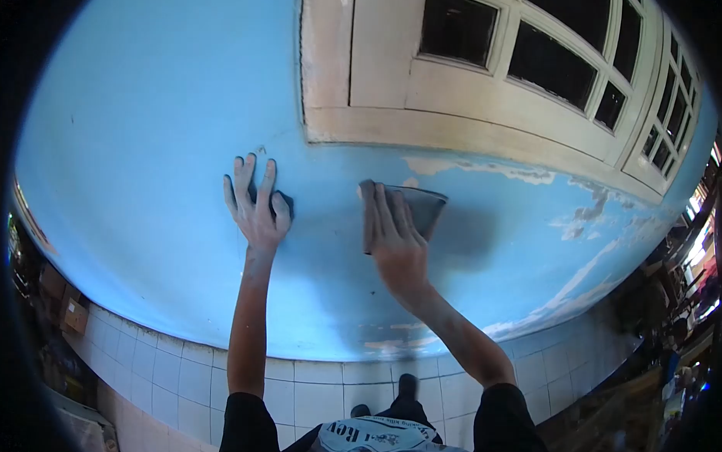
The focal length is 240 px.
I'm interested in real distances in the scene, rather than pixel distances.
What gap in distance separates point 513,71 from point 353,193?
0.387m

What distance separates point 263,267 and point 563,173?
1.707 ft

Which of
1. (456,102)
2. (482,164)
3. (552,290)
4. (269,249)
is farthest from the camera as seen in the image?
(552,290)

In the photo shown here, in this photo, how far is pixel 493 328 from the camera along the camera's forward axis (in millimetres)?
964

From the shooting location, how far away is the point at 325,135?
259 millimetres

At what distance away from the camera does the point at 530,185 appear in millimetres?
308

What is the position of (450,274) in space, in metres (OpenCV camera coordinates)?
(0.203, 0.110, 0.504)

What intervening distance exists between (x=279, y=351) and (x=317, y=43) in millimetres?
1321

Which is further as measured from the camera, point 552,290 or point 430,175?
point 552,290

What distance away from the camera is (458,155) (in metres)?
0.277

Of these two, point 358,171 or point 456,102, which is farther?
point 358,171

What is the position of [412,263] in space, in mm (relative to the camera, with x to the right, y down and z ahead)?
(60, 44, 270)

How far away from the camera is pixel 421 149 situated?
27.3 cm

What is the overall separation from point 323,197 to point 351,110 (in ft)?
0.435

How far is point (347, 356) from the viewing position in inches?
45.56

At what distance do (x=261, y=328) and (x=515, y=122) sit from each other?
46.8 cm

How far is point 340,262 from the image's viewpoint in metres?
0.464

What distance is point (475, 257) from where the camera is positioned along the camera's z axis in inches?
17.95

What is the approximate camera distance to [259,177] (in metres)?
0.281

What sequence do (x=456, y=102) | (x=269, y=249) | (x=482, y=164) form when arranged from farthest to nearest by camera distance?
(x=269, y=249)
(x=482, y=164)
(x=456, y=102)

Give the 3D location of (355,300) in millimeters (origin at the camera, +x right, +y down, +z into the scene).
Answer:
(-15, 195, 606)

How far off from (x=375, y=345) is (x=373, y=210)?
2.886 feet
